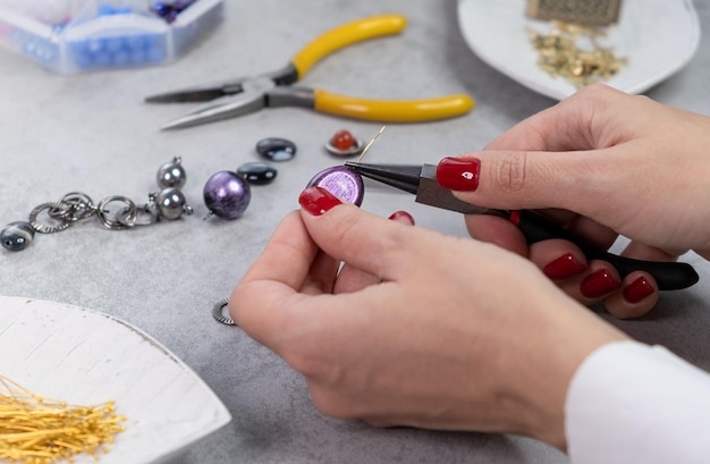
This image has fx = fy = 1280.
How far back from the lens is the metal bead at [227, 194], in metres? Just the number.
0.473

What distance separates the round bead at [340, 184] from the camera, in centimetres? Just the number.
43.5

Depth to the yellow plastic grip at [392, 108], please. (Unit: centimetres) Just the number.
53.5

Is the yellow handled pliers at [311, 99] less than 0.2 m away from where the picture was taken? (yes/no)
no

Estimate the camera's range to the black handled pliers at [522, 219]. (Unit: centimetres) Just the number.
44.1

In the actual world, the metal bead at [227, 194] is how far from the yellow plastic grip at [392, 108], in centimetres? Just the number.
9.6

